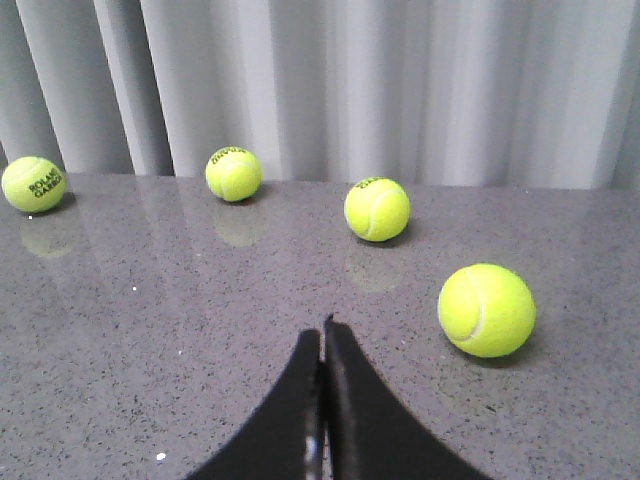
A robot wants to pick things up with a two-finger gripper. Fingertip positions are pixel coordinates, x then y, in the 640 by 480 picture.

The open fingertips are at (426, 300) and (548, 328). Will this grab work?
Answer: Yes

